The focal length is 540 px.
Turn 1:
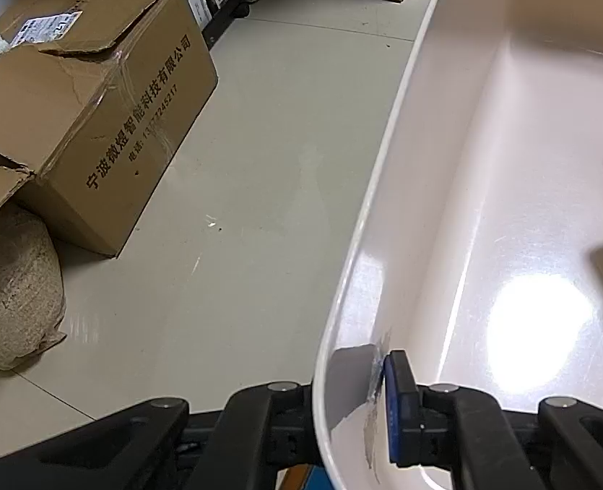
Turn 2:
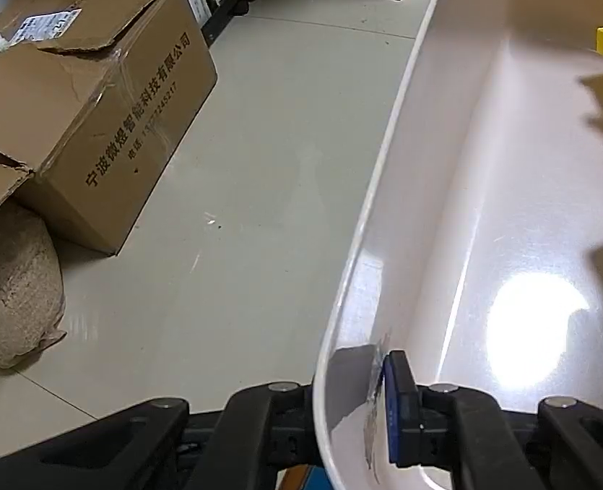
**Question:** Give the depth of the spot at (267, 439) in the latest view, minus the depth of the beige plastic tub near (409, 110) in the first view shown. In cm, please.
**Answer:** -4.7

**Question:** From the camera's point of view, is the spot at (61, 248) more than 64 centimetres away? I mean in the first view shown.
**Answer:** Yes

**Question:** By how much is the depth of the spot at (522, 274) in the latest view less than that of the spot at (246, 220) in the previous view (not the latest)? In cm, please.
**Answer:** 60.1

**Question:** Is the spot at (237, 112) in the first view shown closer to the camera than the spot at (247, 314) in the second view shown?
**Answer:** No

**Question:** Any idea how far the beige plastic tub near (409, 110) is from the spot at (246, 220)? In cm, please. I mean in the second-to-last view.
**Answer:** 69.5

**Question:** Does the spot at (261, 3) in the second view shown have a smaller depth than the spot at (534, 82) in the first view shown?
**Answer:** No

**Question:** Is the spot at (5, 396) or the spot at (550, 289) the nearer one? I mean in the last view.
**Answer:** spot at (550, 289)

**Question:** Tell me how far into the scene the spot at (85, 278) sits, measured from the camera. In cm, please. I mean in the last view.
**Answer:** 82.1

